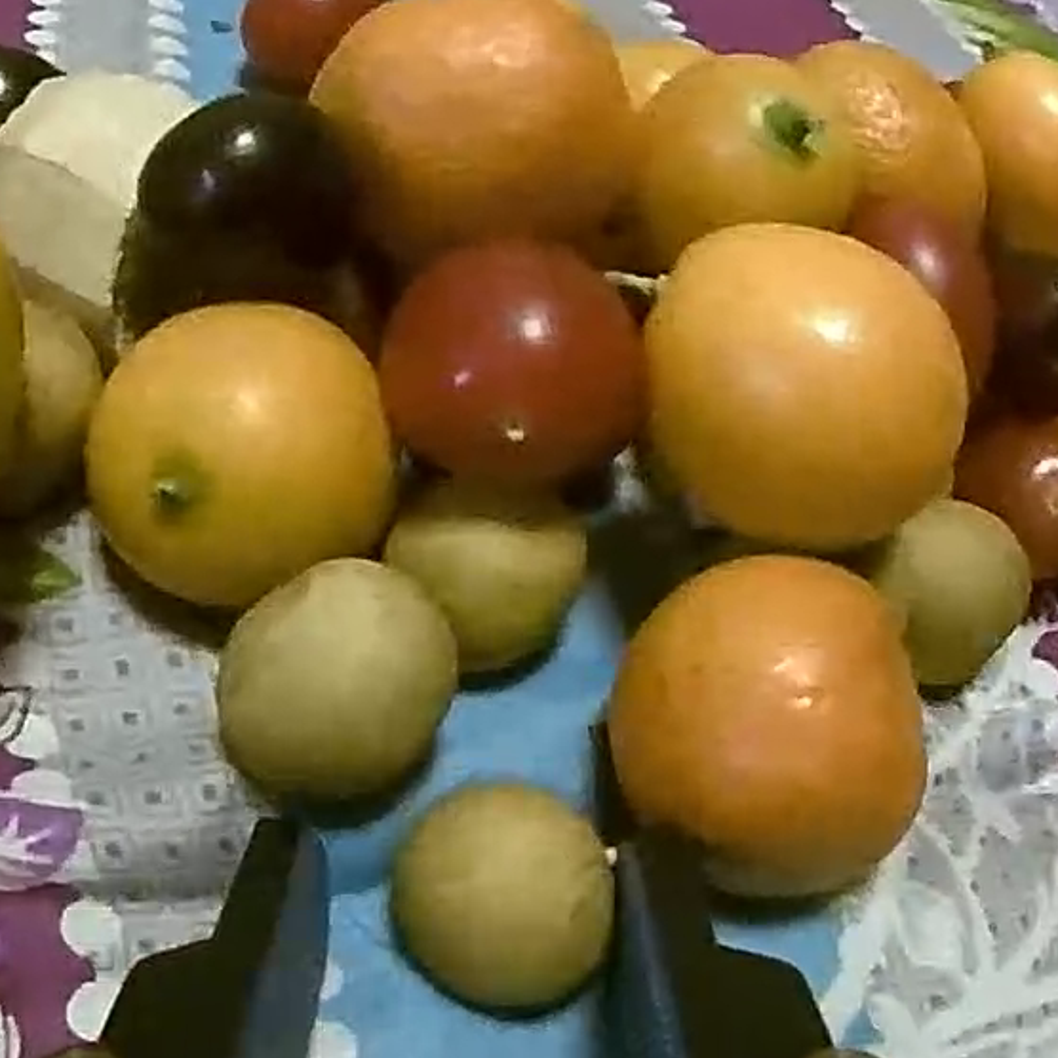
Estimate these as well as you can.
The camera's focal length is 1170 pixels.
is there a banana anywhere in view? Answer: no, none in view
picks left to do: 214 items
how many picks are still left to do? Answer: there are 214 items left to pick.
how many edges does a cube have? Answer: a cube has 12 edges.
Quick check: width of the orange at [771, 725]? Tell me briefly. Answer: The orange at [771, 725] is roughly 1.3 inches across.
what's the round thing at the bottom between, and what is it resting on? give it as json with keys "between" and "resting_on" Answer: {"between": "the two dark gripper fingers", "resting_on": "the blue part of the patterned cloth"}
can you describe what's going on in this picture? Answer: a pile of round fruits and vegetables in orange, red, tan and dark colours sits on a patterned cloth with blue, white and purple areas. two dark gripper fingers reach in from the bottom edge, with a small tan round item between them.
